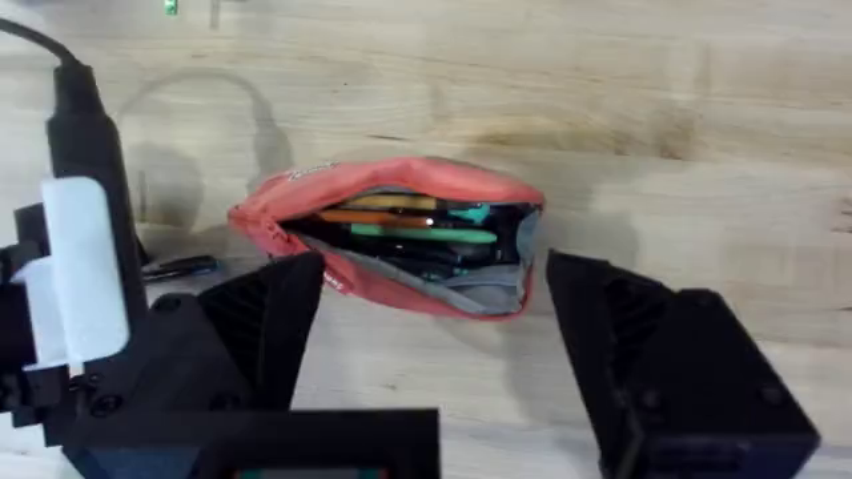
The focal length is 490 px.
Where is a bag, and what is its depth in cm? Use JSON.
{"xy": [483, 292], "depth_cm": 33.4}
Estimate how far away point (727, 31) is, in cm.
37.3
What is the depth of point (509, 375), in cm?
40.7
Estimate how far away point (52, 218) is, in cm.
21.4
